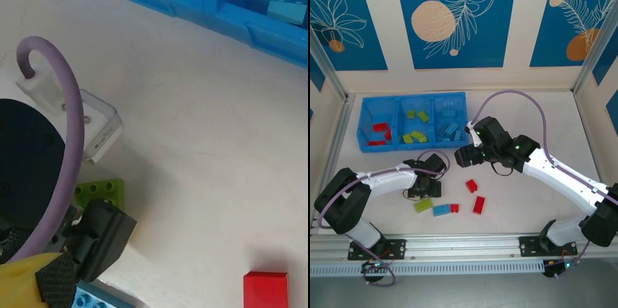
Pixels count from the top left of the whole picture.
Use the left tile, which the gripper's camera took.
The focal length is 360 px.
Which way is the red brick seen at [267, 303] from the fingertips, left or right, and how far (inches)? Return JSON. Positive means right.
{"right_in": 1.6}

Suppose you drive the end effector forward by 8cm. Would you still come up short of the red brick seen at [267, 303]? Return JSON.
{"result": true}

